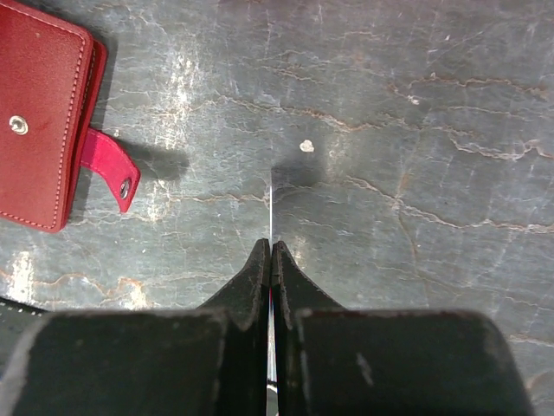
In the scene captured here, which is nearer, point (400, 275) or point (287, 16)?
point (287, 16)

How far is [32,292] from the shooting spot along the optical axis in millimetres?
209

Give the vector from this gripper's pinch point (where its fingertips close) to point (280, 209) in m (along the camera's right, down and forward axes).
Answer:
(0.005, -0.018, 0.034)

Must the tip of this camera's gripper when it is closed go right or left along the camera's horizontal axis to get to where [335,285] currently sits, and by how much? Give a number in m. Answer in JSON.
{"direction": "right", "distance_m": 0.037}

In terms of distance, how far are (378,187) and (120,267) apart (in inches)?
6.09

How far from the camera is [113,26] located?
15.9 centimetres

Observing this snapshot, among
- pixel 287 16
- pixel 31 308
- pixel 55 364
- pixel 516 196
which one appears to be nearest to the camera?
pixel 55 364

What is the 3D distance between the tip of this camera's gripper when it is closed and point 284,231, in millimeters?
39

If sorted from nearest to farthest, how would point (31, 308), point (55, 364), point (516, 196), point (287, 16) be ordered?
point (55, 364) < point (287, 16) < point (516, 196) < point (31, 308)

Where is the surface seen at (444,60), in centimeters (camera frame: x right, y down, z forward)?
(7.9, -6.9, 15.7)

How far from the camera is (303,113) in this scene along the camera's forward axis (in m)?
0.167

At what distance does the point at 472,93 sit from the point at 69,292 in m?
0.250

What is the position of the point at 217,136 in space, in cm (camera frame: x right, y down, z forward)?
(-2.9, -3.7, 17.3)

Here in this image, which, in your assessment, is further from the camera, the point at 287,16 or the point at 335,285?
the point at 335,285

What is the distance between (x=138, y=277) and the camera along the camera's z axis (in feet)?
0.662

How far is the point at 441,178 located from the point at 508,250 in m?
0.058

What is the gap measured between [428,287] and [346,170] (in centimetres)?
8.5

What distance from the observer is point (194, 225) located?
0.621ft

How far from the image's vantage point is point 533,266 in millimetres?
187

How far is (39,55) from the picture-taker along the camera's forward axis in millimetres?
149

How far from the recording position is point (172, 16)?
0.513ft

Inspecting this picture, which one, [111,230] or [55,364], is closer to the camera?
[55,364]

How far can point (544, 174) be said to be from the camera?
17.1 centimetres

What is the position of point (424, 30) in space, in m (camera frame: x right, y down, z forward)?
(0.068, -0.081, 0.153)

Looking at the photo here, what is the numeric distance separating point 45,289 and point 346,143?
0.200 metres

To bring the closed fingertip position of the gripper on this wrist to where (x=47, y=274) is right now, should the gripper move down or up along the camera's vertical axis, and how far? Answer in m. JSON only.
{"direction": "down", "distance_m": 0.022}

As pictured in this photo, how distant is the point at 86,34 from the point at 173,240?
0.108 m
